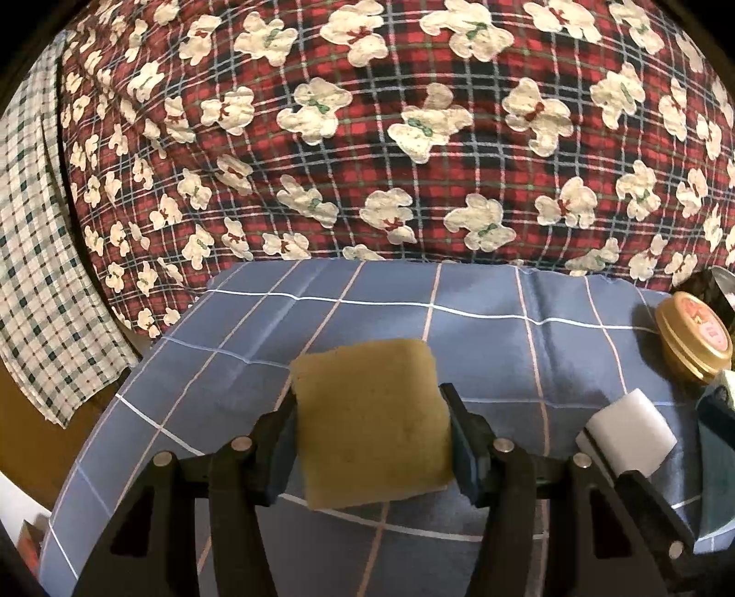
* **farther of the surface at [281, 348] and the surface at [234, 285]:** surface at [234, 285]
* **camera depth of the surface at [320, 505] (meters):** 0.082
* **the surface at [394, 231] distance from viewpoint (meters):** 0.304
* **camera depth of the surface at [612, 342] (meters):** 0.189
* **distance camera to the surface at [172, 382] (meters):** 0.208
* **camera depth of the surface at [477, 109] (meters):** 0.186
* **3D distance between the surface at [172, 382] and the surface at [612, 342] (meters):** 0.406
